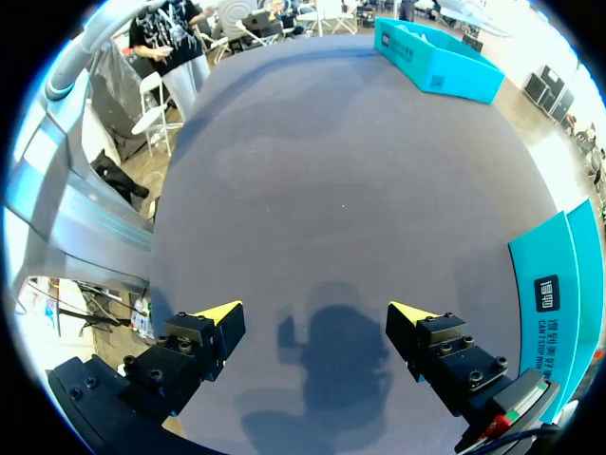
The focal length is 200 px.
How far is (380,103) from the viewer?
34.8cm

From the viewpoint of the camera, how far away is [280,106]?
1.255 feet

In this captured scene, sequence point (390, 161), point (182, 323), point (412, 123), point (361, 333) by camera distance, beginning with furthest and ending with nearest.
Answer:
1. point (412, 123)
2. point (390, 161)
3. point (361, 333)
4. point (182, 323)

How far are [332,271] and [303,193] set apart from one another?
12.1 centimetres

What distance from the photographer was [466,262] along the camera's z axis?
21.5cm

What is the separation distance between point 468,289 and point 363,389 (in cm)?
20.2

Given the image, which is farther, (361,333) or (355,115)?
(355,115)

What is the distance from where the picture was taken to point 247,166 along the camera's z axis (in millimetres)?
330

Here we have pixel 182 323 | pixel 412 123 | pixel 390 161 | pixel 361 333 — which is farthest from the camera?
pixel 412 123

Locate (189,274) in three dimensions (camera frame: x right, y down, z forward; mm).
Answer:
(-182, 74, 276)

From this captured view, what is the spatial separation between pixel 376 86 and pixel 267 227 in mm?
419

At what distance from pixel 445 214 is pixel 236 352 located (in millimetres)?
362

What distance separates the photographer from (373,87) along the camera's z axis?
373 mm

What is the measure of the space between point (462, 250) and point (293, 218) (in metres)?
0.254

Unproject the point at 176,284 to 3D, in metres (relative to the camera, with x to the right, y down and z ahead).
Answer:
(-0.212, 0.092, 0.274)

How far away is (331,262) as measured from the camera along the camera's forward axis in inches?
9.87

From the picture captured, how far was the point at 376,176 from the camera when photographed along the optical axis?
28.5 cm

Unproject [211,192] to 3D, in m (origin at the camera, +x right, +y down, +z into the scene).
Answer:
(-0.163, -0.062, 0.324)

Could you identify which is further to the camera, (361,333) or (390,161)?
(390,161)

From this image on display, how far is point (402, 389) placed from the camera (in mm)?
172

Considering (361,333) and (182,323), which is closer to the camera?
(182,323)

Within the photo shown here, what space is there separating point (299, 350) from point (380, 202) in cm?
22.8

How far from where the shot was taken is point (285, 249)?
26.7cm
